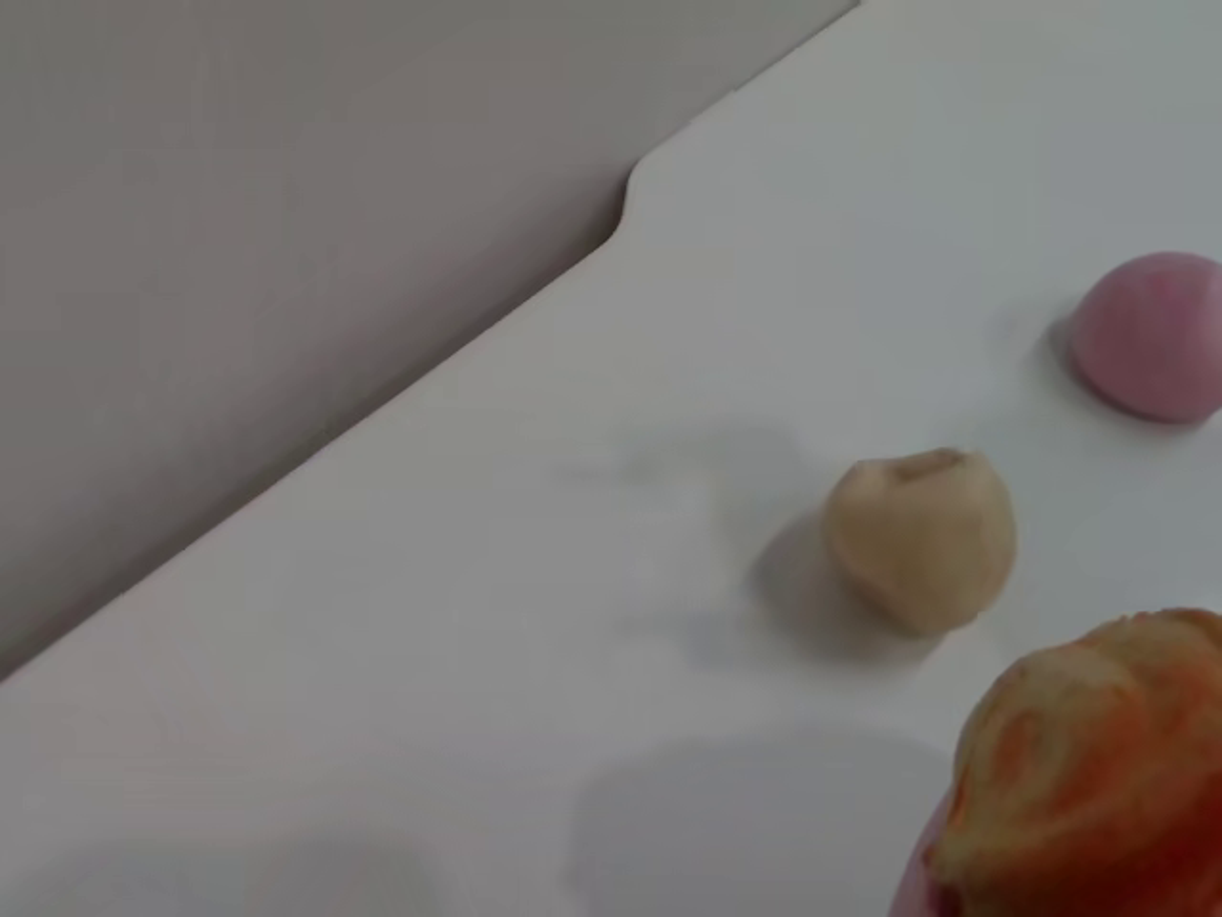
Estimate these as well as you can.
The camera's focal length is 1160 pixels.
If the picture were mirrored vertically, on which side of the beige ball located at [919, 526] would the small pink ball located at [1148, 325] show up, left or right?

right

Which way in the image would the beige ball located at [919, 526] need to slide to cover the small pink ball located at [1148, 325], right or left?

right

